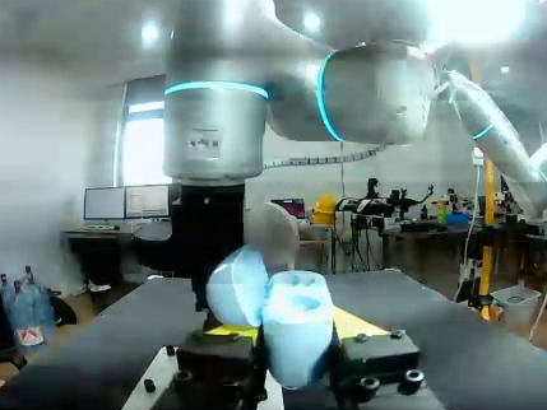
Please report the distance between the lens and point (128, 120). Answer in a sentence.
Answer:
Measured from the camera, point (128, 120) is 290.0 centimeters away.
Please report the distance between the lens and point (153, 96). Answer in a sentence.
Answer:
Measured from the camera, point (153, 96) is 283.8 centimeters away.
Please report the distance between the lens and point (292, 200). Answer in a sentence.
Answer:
Measured from the camera, point (292, 200) is 256.9 centimeters away.
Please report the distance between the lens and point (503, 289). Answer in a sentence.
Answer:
Measured from the camera, point (503, 289) is 140.0 centimeters away.
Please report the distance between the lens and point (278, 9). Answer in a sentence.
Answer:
Measured from the camera, point (278, 9) is 190.9 centimeters away.
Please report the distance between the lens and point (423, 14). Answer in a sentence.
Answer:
Measured from the camera, point (423, 14) is 171.1 centimeters away.
